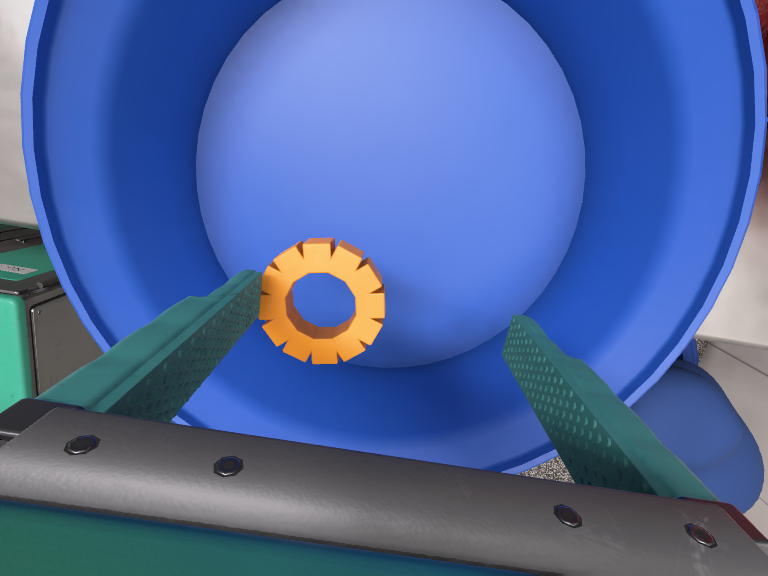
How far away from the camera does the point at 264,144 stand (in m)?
0.31

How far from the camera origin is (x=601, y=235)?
30.0cm

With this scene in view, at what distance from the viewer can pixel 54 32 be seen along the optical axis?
205 millimetres

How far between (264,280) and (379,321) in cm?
6.6

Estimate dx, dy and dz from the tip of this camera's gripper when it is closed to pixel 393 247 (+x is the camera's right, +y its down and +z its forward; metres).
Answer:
(0.007, -0.047, 0.125)

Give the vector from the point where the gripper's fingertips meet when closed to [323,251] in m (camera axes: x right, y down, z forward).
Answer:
(-0.032, -0.033, 0.001)

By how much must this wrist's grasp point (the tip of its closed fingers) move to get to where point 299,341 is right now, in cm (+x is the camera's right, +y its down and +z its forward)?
(-4.8, 1.6, 1.7)

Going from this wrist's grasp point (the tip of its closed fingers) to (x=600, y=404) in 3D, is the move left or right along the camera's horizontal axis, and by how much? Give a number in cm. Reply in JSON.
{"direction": "right", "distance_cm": 6.9}

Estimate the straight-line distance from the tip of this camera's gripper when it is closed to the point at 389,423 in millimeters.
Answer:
140

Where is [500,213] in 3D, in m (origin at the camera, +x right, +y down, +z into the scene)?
(0.094, -0.060, 0.323)

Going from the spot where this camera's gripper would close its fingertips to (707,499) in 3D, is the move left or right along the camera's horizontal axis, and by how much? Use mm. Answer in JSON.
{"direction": "right", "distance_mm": 76}

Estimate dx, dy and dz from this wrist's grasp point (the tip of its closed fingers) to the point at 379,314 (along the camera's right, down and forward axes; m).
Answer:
(-0.003, 0.001, 0.012)

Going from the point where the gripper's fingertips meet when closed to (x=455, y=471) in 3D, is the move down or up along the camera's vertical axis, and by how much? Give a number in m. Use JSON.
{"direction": "down", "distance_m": 0.021}

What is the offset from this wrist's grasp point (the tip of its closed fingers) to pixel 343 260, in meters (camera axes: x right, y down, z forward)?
(-0.022, -0.028, 0.003)

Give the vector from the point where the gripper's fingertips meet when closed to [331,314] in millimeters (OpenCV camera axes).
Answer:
(-47, 9, 143)

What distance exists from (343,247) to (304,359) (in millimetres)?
69

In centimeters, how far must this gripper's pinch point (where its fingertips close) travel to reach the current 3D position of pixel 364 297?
1.7

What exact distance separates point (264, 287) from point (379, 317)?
6.4 centimetres

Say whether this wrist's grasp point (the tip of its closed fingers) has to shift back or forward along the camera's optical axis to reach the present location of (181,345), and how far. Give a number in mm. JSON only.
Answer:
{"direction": "back", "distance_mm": 85}

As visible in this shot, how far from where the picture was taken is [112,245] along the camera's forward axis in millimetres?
254
